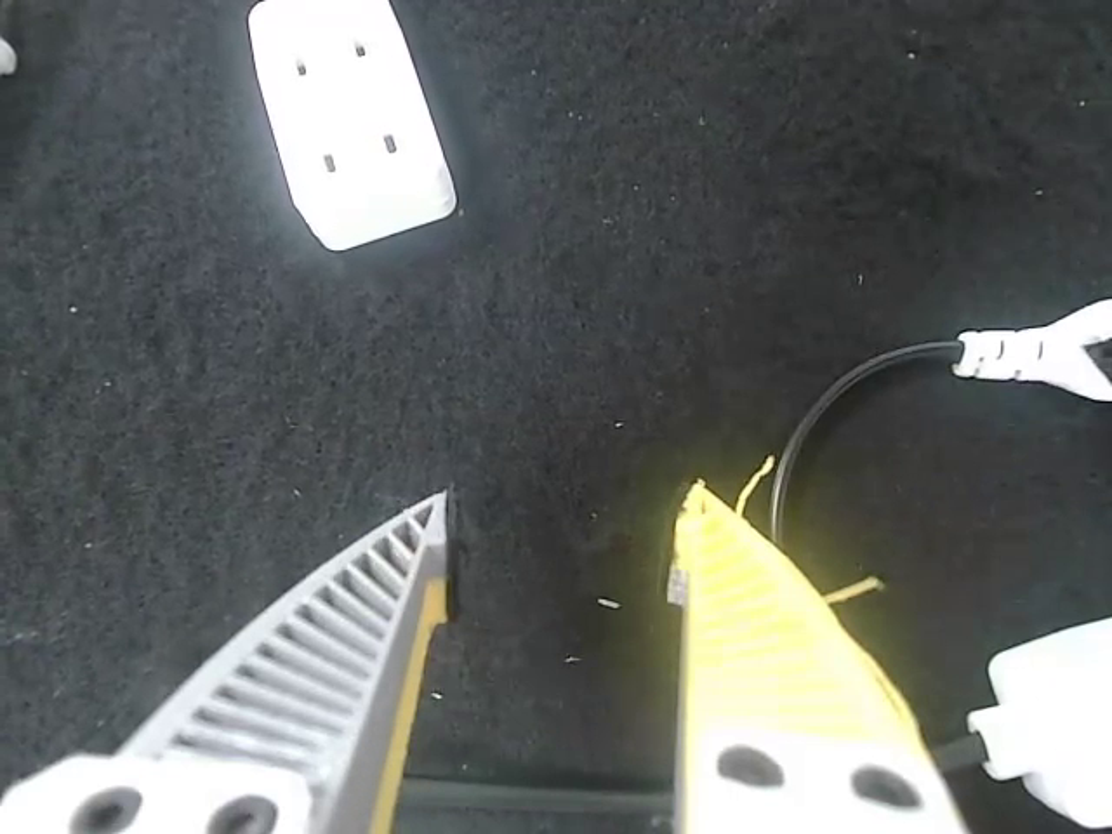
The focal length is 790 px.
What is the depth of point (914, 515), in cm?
15.6
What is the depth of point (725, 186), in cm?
17.3
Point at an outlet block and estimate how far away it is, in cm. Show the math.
Position in the image: (350, 113)
Endpoints: (273, 135), (422, 88)
Size in pixels = sqrt((422 - 273)**2 + (135 - 88)**2) = 156 px
True size ~ 2.9 cm
Distance = focal length * true size / size in pixels = 790 * 2.9 / 156 = 14.7 cm
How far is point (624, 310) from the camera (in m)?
0.166
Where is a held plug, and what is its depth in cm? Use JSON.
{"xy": [1043, 348], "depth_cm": 15.3}
